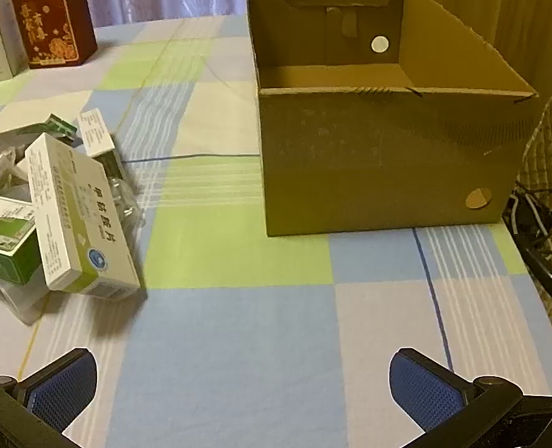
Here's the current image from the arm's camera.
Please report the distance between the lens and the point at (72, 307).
From the lens, the point at (72, 307) is about 32.3 centimetres away.
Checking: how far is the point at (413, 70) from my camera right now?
The camera is separated from the point at (413, 70) by 56.5 centimetres.
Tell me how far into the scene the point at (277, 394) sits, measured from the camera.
Seen from the camera, the point at (277, 394) lies at a depth of 27.5 centimetres.
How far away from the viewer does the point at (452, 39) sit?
Looking through the camera, the point at (452, 39) is about 42.8 centimetres away.
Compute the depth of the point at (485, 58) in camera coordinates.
The point at (485, 58) is at a depth of 36.8 centimetres.
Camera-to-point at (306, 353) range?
Along the camera's viewing axis, the point at (306, 353) is 29.7 centimetres out.
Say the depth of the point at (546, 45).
The distance from the camera to the point at (546, 45) comes out to 83.3 centimetres.
